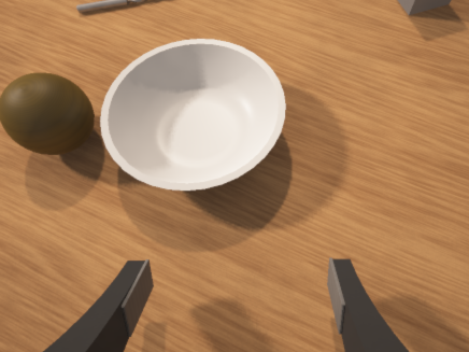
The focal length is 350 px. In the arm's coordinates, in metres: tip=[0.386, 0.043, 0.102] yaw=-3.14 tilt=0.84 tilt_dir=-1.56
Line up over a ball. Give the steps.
Ball: at (46, 113)
Spot straight below the gripper: (244, 279)
Error right in the picture ≈ -0.075 m
Error up in the picture ≈ 0.059 m
Picture right, in the arm's axes = (cos(yaw), sin(yaw)) = (cos(-3.14), sin(-3.14)) = (-1.000, -0.002)
Picture up, in the arm's axes = (-sin(yaw), cos(yaw)) = (0.002, -1.000)
Move = error right * picture right + error up * picture up = -0.075 * (-1.000, -0.002) + 0.059 * (0.002, -1.000) = (0.075, -0.059) m
New position = tip + move = (0.386, 0.043) + (0.075, -0.059) = (0.461, -0.016) m
Distance to move = sqrt(0.075^2 + (-0.059)^2) = 0.095 m
Lined up before moving (within 0.02 m)? 0.095 >= 0.02, so no
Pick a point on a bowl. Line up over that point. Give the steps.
Bowl: at (193, 114)
Spot straight below the gripper: (244, 279)
Error right in the picture ≈ -0.025 m
Error up in the picture ≈ 0.077 m
Picture right, in the arm's axes = (cos(yaw), sin(yaw)) = (cos(-3.14), sin(-3.14)) = (-1.000, -0.002)
Picture up, in the arm's axes = (-sin(yaw), cos(yaw)) = (0.002, -1.000)
Move = error right * picture right + error up * picture up = -0.025 * (-1.000, -0.002) + 0.077 * (0.002, -1.000) = (0.025, -0.077) m
New position = tip + move = (0.386, 0.043) + (0.025, -0.077) = (0.411, -0.034) m
Distance to move = sqrt(0.025^2 + (-0.077)^2) = 0.081 m
Lined up before moving (within 0.02 m)? 0.081 >= 0.02, so no
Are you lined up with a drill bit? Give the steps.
Drill bit: at (127, 1)
Spot straight below the gripper: (244, 279)
Error right in the picture ≈ -0.069 m
Error up in the picture ≈ 0.155 m
Picture right, in the arm's axes = (cos(yaw), sin(yaw)) = (cos(-3.14), sin(-3.14)) = (-1.000, -0.002)
Picture up, in the arm's axes = (-sin(yaw), cos(yaw)) = (0.002, -1.000)
Move = error right * picture right + error up * picture up = -0.069 * (-1.000, -0.002) + 0.155 * (0.002, -1.000) = (0.069, -0.155) m
New position = tip + move = (0.386, 0.043) + (0.069, -0.155) = (0.455, -0.112) m
Distance to move = sqrt(0.069^2 + (-0.155)^2) = 0.170 m
Lined up (within 0.02 m)? 0.170 >= 0.02, so no
